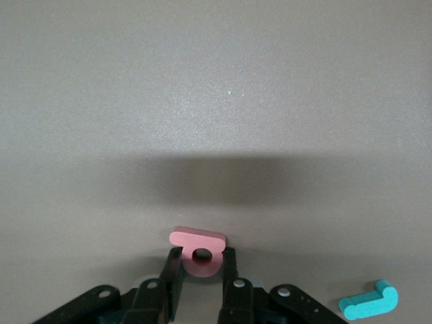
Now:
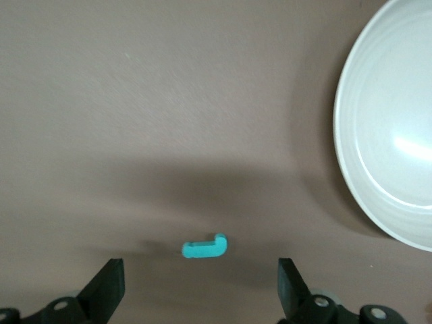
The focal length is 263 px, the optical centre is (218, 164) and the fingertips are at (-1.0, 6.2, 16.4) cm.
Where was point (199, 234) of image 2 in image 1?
[354, 285]
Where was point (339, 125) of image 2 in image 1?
out of view
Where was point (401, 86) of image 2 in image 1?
out of view
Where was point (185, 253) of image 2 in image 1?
[348, 315]
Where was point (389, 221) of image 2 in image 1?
out of view
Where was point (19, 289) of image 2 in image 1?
out of view
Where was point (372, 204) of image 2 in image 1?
out of view
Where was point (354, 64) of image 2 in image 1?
out of view
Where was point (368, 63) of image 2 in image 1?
out of view
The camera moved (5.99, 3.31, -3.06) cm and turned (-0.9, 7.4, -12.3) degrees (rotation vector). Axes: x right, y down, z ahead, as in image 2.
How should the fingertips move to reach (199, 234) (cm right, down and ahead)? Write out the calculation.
In image 1: (354, 285)
Lens distortion: small
Corrected for the turn = (354, 285) rotated by (0.9, -7.4, 12.3) degrees = (287, 295)
Parallax in x = 287 - 199 = 88 px
Pixels from centre = 287 - 218 = 69 px
Depth = (focal length × move right - pixels from centre × move ahead) / parallax = (263 × 5.99 - 69 × (-3.06)) / 88 = (1575.37 - (-211.14)) / 88 = 1786.51 / 88 = 20.3 cm
Right of the camera = (x - centre x) × depth / focal length = (199 - 218) × 20.3 / 263 = -1.5 cm
Down from the camera = (y - centre y) × depth / focal length = (234 - 164) × 20.3 / 263 = 5.4 cm
Offset = (right, down, depth) - fingertips = (-1.5, 5.4, 20.3) - (-1.0, 6.2, 16.4) = (-0.5, -0.8, 3.9) cm
Between the fingers? no
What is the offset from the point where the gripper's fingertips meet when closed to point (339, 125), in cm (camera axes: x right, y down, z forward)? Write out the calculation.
In image 1: out of view, so can't triangulate
Depth by eye ≈ 18.2 cm
Right of the camera ≈ 8.5 cm
Down from the camera ≈ -2.8 cm
Offset = (right, down, depth) - fingertips = (8.5, -2.8, 18.2) - (-1.0, 6.2, 16.4) = (9.5, -9.0, 1.8) cm
Between the fingers? no
